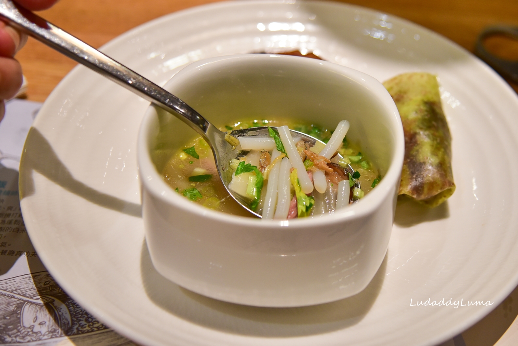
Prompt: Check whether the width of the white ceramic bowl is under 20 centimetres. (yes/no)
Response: Yes

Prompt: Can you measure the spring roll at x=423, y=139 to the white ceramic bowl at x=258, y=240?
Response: 13.1 centimetres

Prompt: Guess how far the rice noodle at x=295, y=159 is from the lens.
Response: 22.9 centimetres

